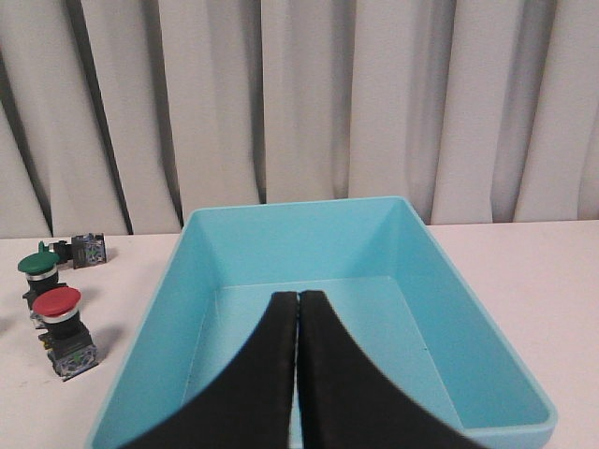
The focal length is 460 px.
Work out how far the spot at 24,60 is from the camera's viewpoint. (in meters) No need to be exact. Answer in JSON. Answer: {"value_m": 0.54}
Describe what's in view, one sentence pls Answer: An empty blue bin sits on a pale table in front of a light curtain, with a few dark parts to its left, one with a red top and one with a green top, and a dark gripper in the foreground.
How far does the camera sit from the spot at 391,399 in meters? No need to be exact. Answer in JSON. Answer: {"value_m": 0.07}
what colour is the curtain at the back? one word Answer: Grey
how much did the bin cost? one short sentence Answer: I can't tell its price from a photo.
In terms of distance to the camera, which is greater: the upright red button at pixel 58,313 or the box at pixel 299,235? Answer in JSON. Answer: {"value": "box"}
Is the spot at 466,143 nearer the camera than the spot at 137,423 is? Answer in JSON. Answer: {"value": false}
